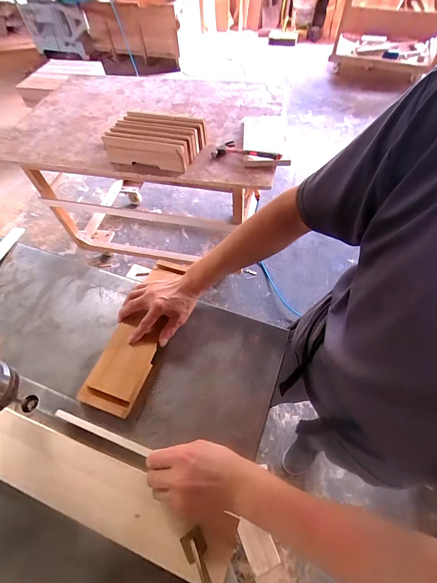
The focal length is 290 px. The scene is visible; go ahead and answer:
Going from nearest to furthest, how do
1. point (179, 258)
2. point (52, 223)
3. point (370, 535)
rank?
point (370, 535) < point (179, 258) < point (52, 223)

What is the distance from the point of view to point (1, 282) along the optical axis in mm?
658

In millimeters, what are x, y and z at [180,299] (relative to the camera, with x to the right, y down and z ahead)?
(-70, 15, 529)

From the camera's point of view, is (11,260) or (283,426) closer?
(11,260)

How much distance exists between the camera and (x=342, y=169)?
0.371m

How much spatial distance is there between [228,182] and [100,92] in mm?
1022

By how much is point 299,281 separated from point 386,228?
145.4 centimetres

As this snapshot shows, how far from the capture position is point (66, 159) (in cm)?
118.0

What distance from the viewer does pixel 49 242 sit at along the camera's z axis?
2.062 m

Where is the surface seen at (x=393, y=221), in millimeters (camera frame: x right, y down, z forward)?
(182, -73, 297)

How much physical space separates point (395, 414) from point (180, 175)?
100.4cm

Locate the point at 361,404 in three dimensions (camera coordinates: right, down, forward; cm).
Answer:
(16.5, 12.9, 32.8)

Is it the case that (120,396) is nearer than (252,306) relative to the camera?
Yes

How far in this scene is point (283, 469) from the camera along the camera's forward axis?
4.050ft

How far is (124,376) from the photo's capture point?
509 millimetres

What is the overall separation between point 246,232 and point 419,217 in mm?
287

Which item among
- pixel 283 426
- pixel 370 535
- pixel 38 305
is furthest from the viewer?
pixel 283 426

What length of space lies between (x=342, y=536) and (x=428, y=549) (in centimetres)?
8.2

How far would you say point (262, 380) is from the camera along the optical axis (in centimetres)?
52.0

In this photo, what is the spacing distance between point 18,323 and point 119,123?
0.860 metres

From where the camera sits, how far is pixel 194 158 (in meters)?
1.104

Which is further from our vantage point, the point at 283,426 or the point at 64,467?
the point at 283,426

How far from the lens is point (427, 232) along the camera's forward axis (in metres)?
0.259
